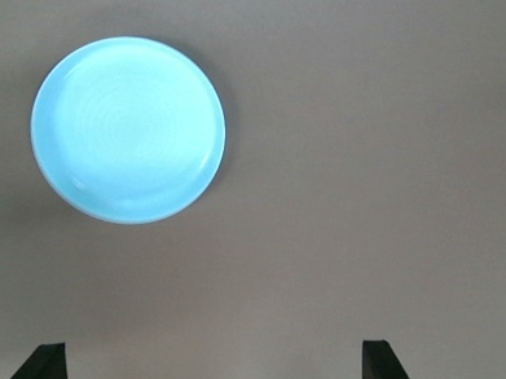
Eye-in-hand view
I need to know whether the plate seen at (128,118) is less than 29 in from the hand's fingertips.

yes

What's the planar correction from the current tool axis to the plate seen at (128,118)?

left: 4.1 in; up: 2.8 in

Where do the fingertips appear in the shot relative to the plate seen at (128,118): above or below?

below

